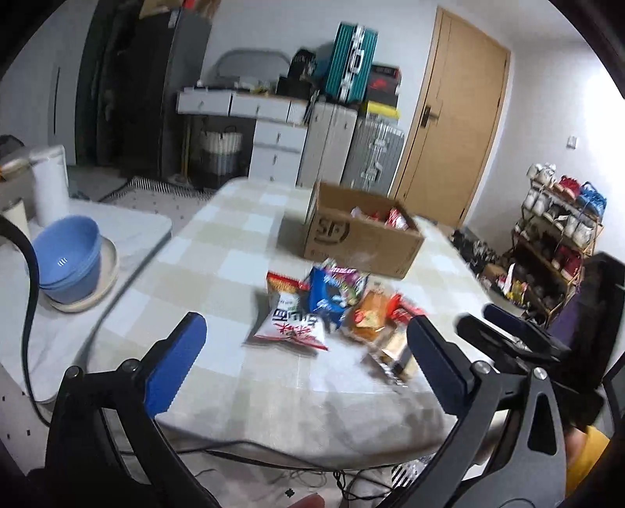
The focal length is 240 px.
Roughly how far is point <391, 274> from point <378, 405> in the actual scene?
approximately 0.266 metres
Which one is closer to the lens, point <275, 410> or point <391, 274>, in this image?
point <275, 410>
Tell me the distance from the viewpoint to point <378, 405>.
approximately 0.212 metres
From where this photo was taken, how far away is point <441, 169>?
approximately 2.180 metres
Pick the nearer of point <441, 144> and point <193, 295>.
point <193, 295>
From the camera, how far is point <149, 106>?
approximately 1.360 metres
